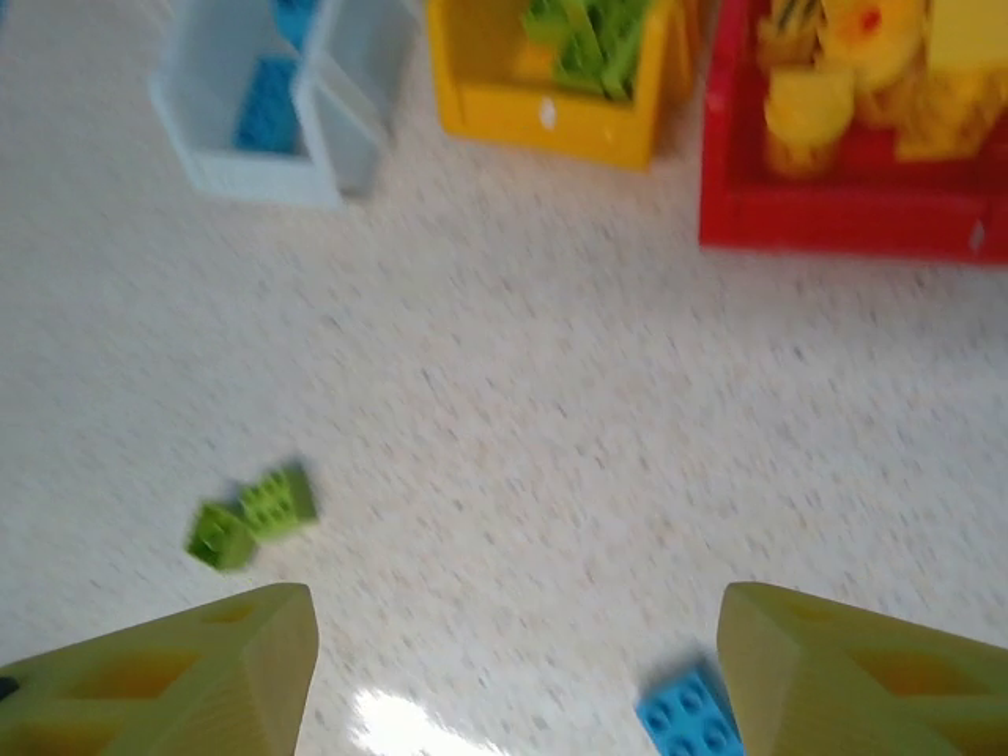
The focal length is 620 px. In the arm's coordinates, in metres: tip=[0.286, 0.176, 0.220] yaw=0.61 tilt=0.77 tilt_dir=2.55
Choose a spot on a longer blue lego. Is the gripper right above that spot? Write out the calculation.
Longer blue lego: pixel (684, 717)
Spot straight below the gripper: (665, 561)
Error right in the image ≈ 0.005 m
Error up in the image ≈ -0.062 m
Image right, in the arm's axes = (cos(yaw), sin(yaw)) = (cos(0.61), sin(0.61)) = (0.820, 0.573)
Image up, in the arm's axes = (-sin(yaw), cos(yaw)) = (-0.573, 0.820)
Move = error right × image right + error up × image up = 0.005 × (0.820, 0.573) + (-0.062) × (-0.573, 0.820) = (0.040, -0.048) m
Goal = tip + move = (0.286, 0.176) + (0.040, -0.048) = (0.326, 0.128) m
Distance to move = √(0.040² + (-0.048)²) = 0.062 m
Lined up (within 0.02 m)? 0.062 ≥ 0.02, so no
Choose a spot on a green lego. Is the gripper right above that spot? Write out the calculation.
Green lego: pixel (222, 542)
Spot straight below the gripper: (665, 561)
Error right in the image ≈ -0.241 m
Error up in the image ≈ 0.009 m
Image right, in the arm's axes = (cos(yaw), sin(yaw)) = (cos(0.61), sin(0.61)) = (0.820, 0.573)
Image up, in the arm's axes = (-sin(yaw), cos(yaw)) = (-0.573, 0.820)
Move = error right × image right + error up × image up = -0.241 × (0.820, 0.573) + 0.009 × (-0.573, 0.820) = (-0.203, -0.131) m
Goal = tip + move = (0.286, 0.176) + (-0.203, -0.131) = (0.083, 0.045) m
Distance to move = √((-0.203)² + (-0.131)²) = 0.242 m
Lined up (within 0.02 m)? 0.242 ≥ 0.02, so no
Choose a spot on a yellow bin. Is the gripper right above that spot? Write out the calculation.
Yellow bin: pixel (498, 95)
Spot straight below the gripper: (665, 561)
Error right in the image ≈ -0.060 m
Error up in the image ≈ 0.228 m
Image right, in the arm's axes = (cos(yaw), sin(yaw)) = (cos(0.61), sin(0.61)) = (0.820, 0.573)
Image up, in the arm's axes = (-sin(yaw), cos(yaw)) = (-0.573, 0.820)
Move = error right × image right + error up × image up = -0.060 × (0.820, 0.573) + 0.228 × (-0.573, 0.820) = (-0.180, 0.153) m
Goal = tip + move = (0.286, 0.176) + (-0.180, 0.153) = (0.106, 0.329) m
Distance to move = √((-0.180)² + 0.153²) = 0.236 m
Lined up (within 0.02 m)? 0.236 ≥ 0.02, so no
